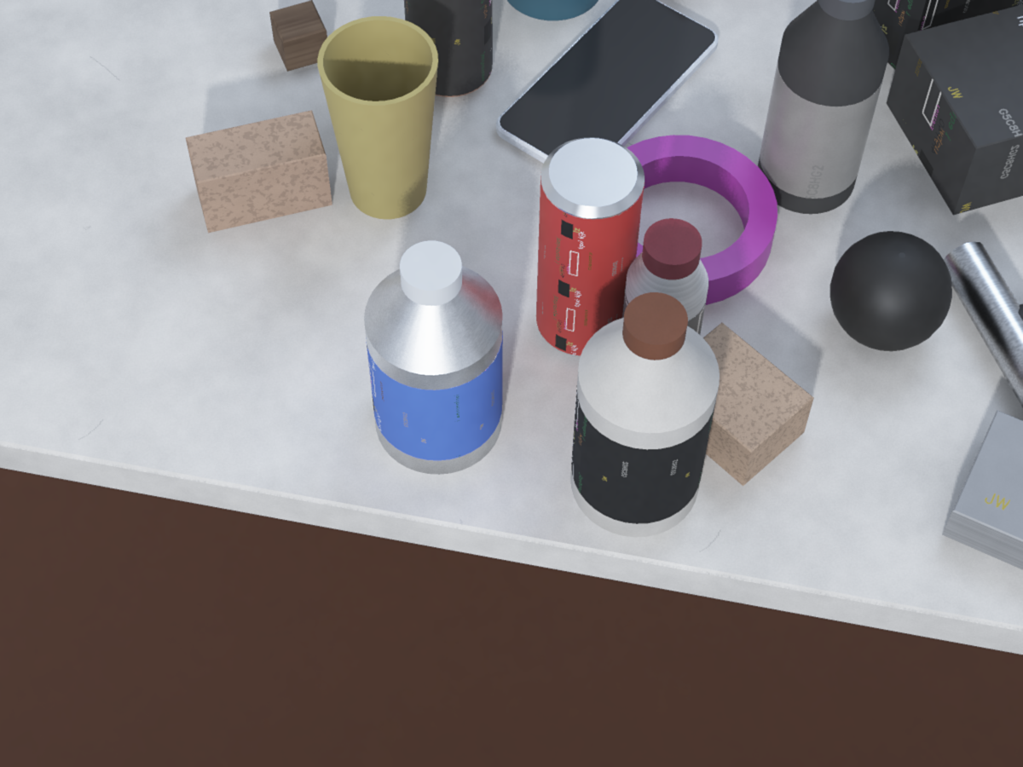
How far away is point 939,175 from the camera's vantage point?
106.8 centimetres

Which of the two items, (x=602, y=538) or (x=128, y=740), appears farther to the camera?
(x=128, y=740)

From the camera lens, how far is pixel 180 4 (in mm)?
1155

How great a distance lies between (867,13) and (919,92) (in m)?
0.127

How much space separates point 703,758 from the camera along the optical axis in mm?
1845

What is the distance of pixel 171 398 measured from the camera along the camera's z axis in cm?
99.3

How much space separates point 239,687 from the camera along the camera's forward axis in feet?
6.183

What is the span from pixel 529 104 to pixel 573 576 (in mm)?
941

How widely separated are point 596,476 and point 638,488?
0.075 feet

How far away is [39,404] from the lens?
3.248 feet

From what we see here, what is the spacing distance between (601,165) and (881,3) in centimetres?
29.5

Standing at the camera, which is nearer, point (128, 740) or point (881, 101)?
point (881, 101)

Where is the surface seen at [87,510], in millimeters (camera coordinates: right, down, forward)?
(-473, 141, 1998)

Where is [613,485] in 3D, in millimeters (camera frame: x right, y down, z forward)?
(52, 52, 908)

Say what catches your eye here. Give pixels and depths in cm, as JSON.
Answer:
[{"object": "box", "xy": [752, 407], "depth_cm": 94.8}, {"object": "can", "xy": [586, 239], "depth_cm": 91.3}]

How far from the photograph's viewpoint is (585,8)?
1.150 meters

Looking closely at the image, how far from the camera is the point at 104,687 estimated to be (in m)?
1.883

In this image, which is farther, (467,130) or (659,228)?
(467,130)
